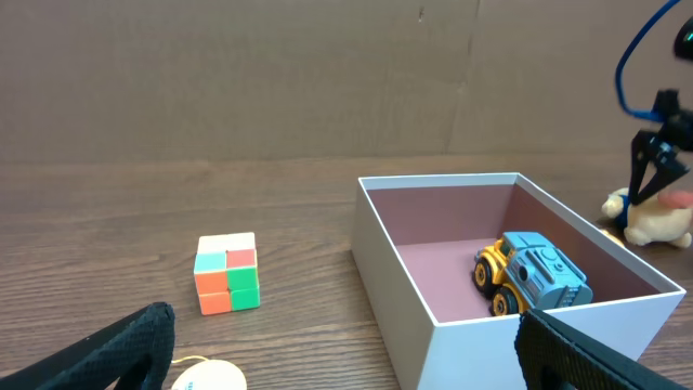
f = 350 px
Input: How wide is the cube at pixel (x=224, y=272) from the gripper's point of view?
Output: About 4.9 cm across.
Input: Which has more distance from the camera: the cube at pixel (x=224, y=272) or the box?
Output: The box lies farther out.
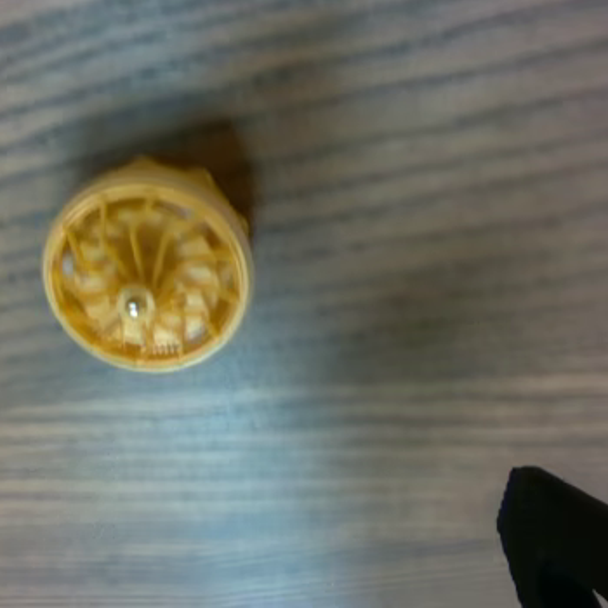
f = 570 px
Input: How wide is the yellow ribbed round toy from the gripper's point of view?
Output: About 5.1 cm across.
